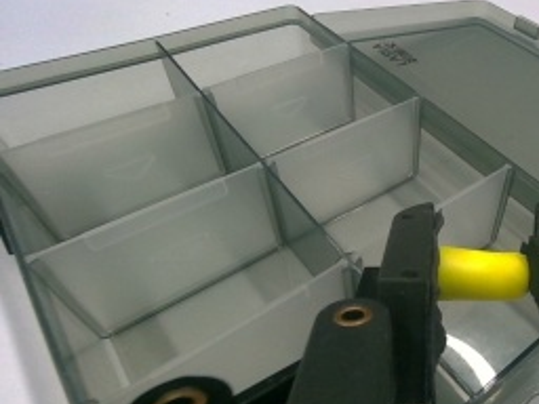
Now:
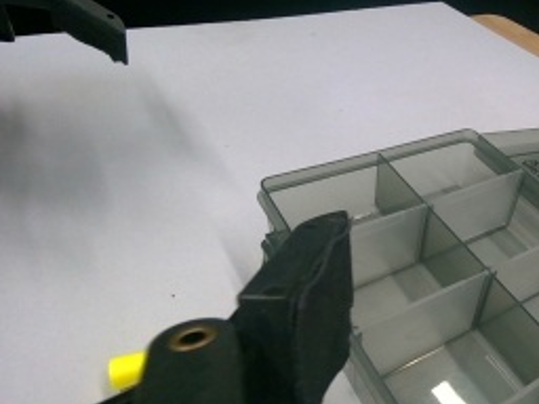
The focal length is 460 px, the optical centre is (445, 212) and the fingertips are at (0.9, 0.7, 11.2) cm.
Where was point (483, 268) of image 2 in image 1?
[256, 160]
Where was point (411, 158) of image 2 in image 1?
[209, 49]
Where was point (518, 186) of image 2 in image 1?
[349, 67]
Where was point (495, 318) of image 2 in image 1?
[311, 232]
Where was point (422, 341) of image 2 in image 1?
[203, 266]
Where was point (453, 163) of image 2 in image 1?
[275, 53]
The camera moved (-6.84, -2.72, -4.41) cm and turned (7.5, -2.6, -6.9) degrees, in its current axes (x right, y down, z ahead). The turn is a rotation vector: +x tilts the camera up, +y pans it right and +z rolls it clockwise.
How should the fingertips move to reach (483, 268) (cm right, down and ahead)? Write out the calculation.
Same point in image 1: (256, 160)
Lens distortion: small
With the camera's turn undone = (256, 160) rotated by (-7.5, 2.6, 6.9) degrees = (285, 200)
Shift in x = 285 - 483 = -198 px
Pixels from centre = 285 - 445 = -160 px
Depth = (focal length * move right - pixels from centre * move ahead) / shift = (460 * (-6.84) - (-160) * (-4.41)) / (-198) = (-3146.4 - 705.6) / (-198) = -3852 / (-198) = 19.5 cm
Right of the camera = (x - centre x) * depth / focal length = (483 - 445) * 19.5 / 460 = 1.6 cm
Down from the camera = (y - centre y) * depth / focal length = (268 - 212) * 19.5 / 460 = 2.4 cm
From the fingertips = (right, down, depth) - fingertips = (1.6, 2.4, 19.5) - (0.9, 0.7, 11.2) = (0.7, 1.7, 8.3) cm
Would the fingertips close on that exact spot? no
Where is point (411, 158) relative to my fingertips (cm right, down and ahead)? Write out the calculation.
Same point in image 1: (209, 49)
Lens distortion: small
With the camera's turn undone = (209, 49) rotated by (-7.5, 2.6, 6.9) degrees = (260, 93)
Shift in x = 260 - 411 = -151 px
Pixels from centre = 260 - 445 = -185 px
Depth = (focal length * move right - pixels from centre * move ahead) / shift = (460 * (-6.84) - (-185) * (-4.41)) / (-151) = (-3146.4 - 815.85) / (-151) = -3962.25 / (-151) = 26.2 cm
Right of the camera = (x - centre x) * depth / focal length = (411 - 445) * 26.2 / 460 = -1.9 cm
Down from the camera = (y - centre y) * depth / focal length = (158 - 212) * 26.2 / 460 = -3.1 cm
From the fingertips = (right, down, depth) - fingertips = (-1.9, -3.1, 26.2) - (0.9, 0.7, 11.2) = (-2.8, -3.8, 15.0) cm
Would the fingertips close on that exact spot? no
